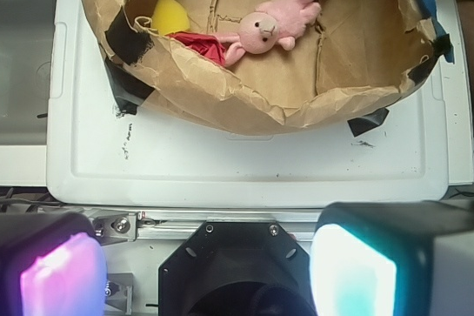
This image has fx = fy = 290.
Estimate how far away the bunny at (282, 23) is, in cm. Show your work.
Actual span ≈ 8.8 cm
Edges: (231, 44), (320, 8)
Span in the image = √((320 − 231)² + (44 − 8)²) = 96 px
Distance = focal length × actual span ÷ span in the image = 290 × 8.8 ÷ 96 = 26.6 cm
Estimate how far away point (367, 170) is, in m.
0.275
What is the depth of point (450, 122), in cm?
27.9
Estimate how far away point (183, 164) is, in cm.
28.0
